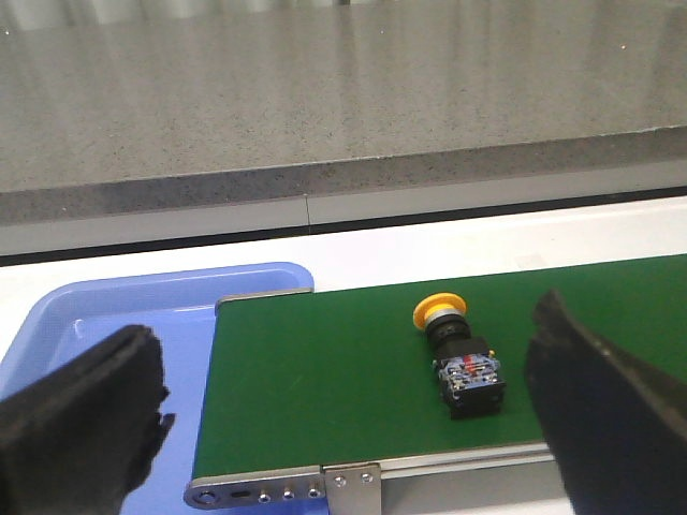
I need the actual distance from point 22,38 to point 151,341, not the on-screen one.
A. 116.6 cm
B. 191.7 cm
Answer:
A.
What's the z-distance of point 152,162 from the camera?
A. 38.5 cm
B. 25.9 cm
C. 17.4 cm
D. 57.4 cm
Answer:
D.
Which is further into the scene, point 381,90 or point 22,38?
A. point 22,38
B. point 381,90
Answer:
A.
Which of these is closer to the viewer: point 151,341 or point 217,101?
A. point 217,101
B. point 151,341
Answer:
B.
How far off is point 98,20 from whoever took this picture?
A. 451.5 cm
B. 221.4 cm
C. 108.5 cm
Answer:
C.
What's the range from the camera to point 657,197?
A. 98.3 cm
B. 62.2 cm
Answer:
B.
